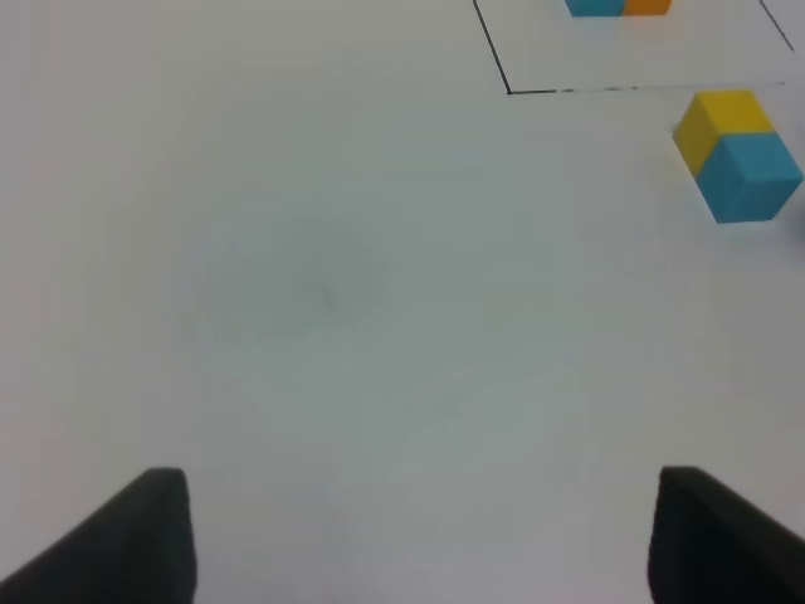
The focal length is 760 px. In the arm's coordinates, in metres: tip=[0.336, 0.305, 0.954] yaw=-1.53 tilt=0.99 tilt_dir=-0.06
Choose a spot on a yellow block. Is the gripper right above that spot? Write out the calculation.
Yellow block: at (725, 112)
Spot straight below the gripper: below the picture
Gap right in the picture ≈ 0.228 m
Gap up in the picture ≈ 0.324 m
Picture right, in the arm's axes = (cos(yaw), sin(yaw)) = (cos(-1.53), sin(-1.53)) = (0.041, -0.999)
Picture up, in the arm's axes = (-sin(yaw), cos(yaw)) = (0.999, 0.041)
Move = gap right × picture right + gap up × picture up = 0.228 × (0.041, -0.999) + 0.324 × (0.999, 0.041) = (0.333, -0.214) m
New position = tip + move = (0.336, 0.305) + (0.333, -0.214) = (0.669, 0.091) m
Distance to move = √(0.333² + (-0.214)²) = 0.396 m
Lined up (within 0.02 m)? 0.396 ≥ 0.02, so no
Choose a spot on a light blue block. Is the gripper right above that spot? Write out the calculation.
Light blue block: at (750, 175)
Spot straight below the gripper: below the picture
Gap right in the picture ≈ 0.229 m
Gap up in the picture ≈ 0.268 m
Picture right, in the arm's axes = (cos(yaw), sin(yaw)) = (cos(-1.53), sin(-1.53)) = (0.041, -0.999)
Picture up, in the arm's axes = (-sin(yaw), cos(yaw)) = (0.999, 0.041)
Move = gap right × picture right + gap up × picture up = 0.229 × (0.041, -0.999) + 0.268 × (0.999, 0.041) = (0.277, -0.218) m
New position = tip + move = (0.336, 0.305) + (0.277, -0.218) = (0.613, 0.087) m
Distance to move = √(0.277² + (-0.218)²) = 0.352 m
Lined up (within 0.02 m)? 0.352 ≥ 0.02, so no
